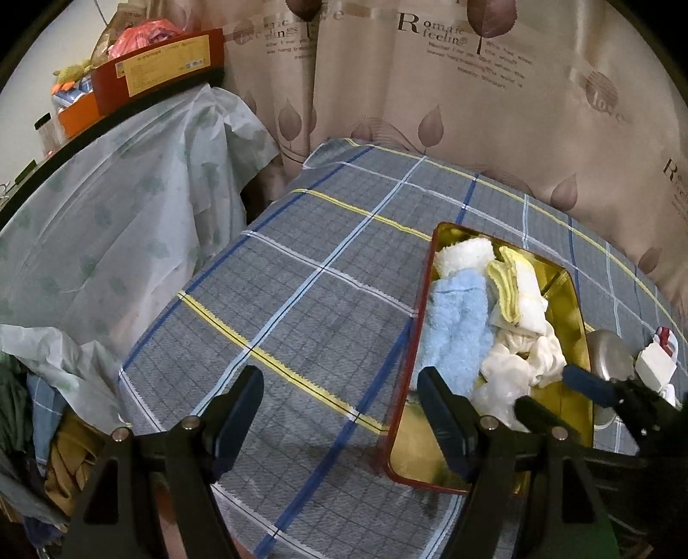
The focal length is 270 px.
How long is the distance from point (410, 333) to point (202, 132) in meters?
0.661

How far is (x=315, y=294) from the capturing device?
24.8 centimetres

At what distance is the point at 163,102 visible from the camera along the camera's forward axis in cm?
37.6

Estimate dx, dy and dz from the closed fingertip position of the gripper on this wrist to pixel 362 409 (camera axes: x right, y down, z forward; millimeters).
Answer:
(17, 51, 56)

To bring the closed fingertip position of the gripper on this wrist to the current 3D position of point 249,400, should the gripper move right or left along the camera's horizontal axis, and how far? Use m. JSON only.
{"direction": "left", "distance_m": 0.035}

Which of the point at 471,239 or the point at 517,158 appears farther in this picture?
the point at 517,158

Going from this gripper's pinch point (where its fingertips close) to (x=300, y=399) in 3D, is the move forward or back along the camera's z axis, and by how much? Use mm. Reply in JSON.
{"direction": "forward", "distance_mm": 58}

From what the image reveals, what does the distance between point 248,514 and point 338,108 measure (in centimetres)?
58.0

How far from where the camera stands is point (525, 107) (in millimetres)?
264

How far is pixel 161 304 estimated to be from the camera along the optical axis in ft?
1.865

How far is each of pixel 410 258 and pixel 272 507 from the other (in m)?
0.267

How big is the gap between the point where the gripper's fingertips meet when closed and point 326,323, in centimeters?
10.2

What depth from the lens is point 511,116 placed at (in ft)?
0.969

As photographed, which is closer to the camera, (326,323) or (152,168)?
(326,323)

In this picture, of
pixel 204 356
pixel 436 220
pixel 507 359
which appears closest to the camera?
pixel 507 359

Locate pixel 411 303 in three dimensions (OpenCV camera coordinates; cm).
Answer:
(6.8, 0.7, 24.6)

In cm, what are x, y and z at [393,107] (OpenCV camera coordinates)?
(10.5, -36.9, 41.1)

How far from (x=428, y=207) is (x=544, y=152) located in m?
0.267

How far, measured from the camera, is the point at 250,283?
0.835 feet

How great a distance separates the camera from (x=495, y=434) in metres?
0.065

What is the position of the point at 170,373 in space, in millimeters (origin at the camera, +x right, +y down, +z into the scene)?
(-150, 68, 193)

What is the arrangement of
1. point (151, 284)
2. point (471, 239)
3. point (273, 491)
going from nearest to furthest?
point (273, 491) → point (471, 239) → point (151, 284)

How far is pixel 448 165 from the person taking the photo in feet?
1.393

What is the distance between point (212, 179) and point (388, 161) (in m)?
0.460

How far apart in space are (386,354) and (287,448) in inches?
4.32

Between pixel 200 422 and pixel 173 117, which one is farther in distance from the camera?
pixel 173 117

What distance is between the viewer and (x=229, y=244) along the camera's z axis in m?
0.288
